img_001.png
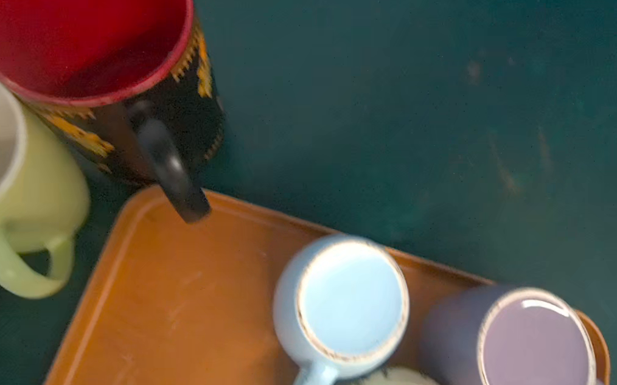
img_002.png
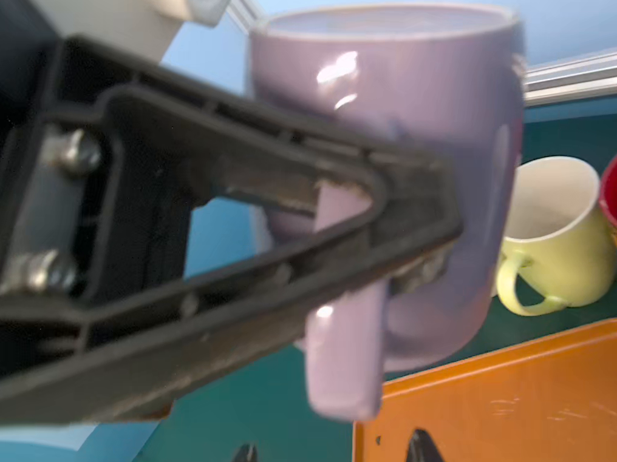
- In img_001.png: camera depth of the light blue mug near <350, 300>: 20.2 cm
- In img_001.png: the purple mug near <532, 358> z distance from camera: 21.7 cm
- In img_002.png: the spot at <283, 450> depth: 45.9 cm
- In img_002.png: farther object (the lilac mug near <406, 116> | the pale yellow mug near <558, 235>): The pale yellow mug
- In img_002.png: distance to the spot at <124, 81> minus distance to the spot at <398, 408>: -31.4 cm
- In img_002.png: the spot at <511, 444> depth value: 31.8 cm
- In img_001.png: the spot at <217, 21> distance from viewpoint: 36.0 cm
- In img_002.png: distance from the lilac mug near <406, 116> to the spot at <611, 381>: 32.4 cm
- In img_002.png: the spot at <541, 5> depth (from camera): 42.8 cm
